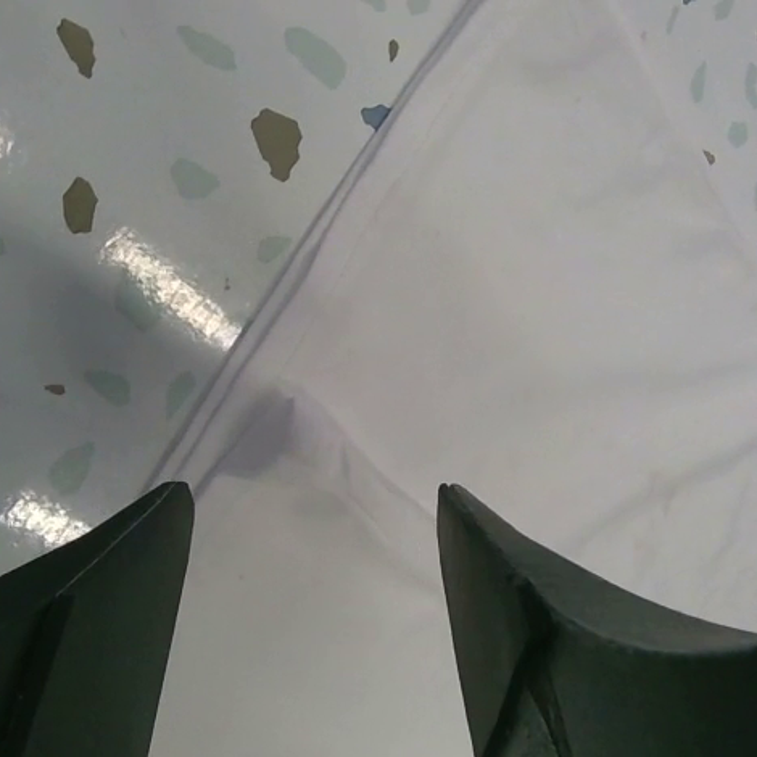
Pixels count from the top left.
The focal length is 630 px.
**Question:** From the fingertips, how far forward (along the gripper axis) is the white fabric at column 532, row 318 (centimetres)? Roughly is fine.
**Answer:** 10 centimetres

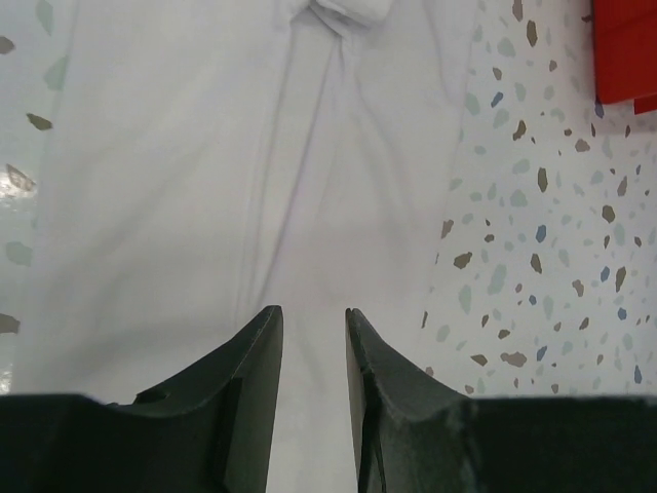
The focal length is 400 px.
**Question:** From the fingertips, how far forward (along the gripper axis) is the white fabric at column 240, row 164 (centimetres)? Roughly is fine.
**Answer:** 11 centimetres

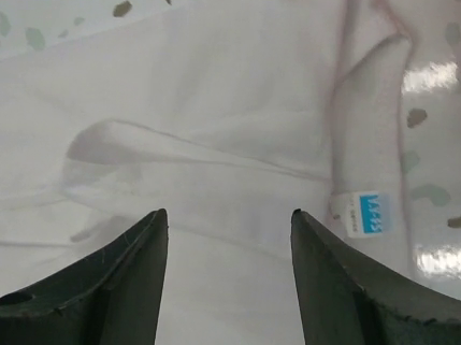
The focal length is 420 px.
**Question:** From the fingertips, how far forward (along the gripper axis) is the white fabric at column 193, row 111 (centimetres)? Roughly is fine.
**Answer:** 11 centimetres

